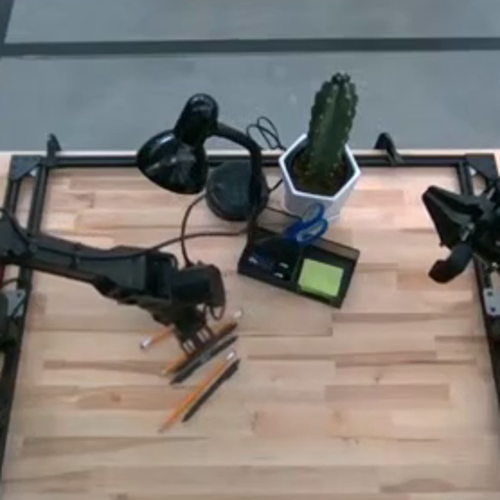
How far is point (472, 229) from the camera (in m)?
0.791
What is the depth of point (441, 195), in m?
0.798
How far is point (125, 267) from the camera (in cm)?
77.9
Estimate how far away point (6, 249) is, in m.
0.687
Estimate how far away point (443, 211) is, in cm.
78.2
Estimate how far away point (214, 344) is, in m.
0.906
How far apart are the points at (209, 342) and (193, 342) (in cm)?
2.8
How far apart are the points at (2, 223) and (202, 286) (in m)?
0.279
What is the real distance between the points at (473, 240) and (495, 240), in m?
0.048
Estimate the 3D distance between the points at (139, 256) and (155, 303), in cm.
6.9
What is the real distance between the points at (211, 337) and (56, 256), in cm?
29.2
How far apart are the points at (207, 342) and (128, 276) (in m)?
0.198
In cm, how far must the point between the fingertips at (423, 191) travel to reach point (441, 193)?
2.4
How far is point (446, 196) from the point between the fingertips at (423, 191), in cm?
3.2
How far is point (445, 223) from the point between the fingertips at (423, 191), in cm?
5.4
